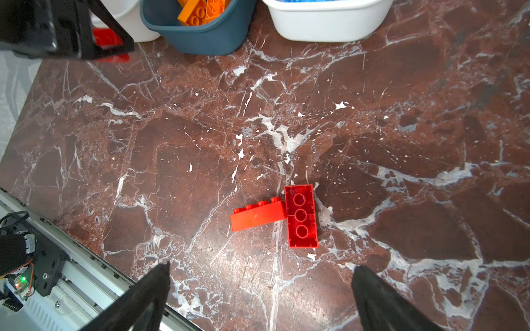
Would a small move of the gripper to the camera's right take it farther from the red lego at (301, 211)? -> No
If someone slid the red lego at (301, 211) farther out on the gripper's same side, would it move left or right as seen by the camera? -> Right
